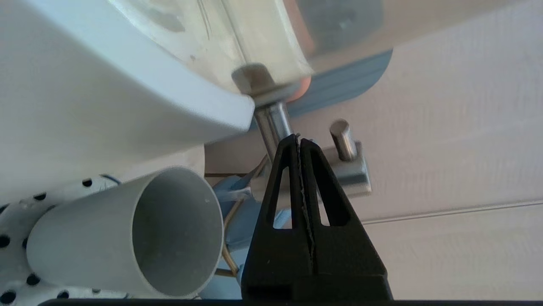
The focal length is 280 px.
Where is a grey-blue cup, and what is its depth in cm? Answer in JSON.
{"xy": [127, 238], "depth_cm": 13.6}
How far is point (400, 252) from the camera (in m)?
1.104
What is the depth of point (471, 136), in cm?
88.7
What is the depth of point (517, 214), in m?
0.931
